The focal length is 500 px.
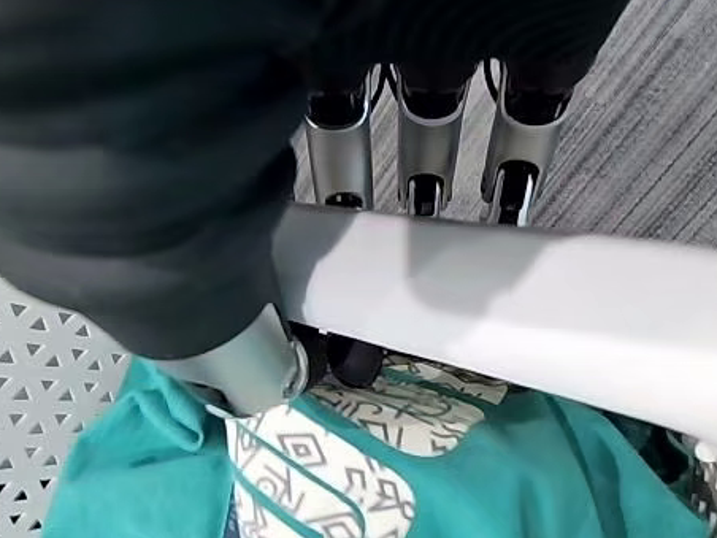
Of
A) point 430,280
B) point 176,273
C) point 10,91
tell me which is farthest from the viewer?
point 430,280

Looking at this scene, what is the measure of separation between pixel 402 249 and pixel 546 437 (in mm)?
61

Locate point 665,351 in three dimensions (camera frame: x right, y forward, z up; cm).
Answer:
(4.7, 7.3, -1.2)

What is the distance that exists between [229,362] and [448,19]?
6.2cm

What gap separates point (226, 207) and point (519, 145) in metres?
0.090

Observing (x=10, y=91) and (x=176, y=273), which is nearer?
(x=10, y=91)

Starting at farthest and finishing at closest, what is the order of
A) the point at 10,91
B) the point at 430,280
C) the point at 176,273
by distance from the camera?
1. the point at 430,280
2. the point at 176,273
3. the point at 10,91

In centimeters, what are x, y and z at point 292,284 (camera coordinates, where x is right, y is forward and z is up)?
(-1.3, 10.0, -0.3)

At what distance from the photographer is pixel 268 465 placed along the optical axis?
10.9 cm

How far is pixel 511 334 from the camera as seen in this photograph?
8.5 cm

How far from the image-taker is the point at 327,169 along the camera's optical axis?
0.139 meters

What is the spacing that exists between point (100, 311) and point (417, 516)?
0.253 feet

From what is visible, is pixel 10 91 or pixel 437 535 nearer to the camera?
pixel 10 91

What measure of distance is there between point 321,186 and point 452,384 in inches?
2.64

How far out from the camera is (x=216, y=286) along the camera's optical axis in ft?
0.238

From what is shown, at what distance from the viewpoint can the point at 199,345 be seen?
3.17 inches

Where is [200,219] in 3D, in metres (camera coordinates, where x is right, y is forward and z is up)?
(-0.019, 0.062, 0.006)

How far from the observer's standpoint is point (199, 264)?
67 mm

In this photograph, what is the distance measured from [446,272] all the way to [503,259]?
0.033ft

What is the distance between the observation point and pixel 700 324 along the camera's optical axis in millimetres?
71

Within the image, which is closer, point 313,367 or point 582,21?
point 582,21

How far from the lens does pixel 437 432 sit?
111mm

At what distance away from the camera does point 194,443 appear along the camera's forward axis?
0.568ft
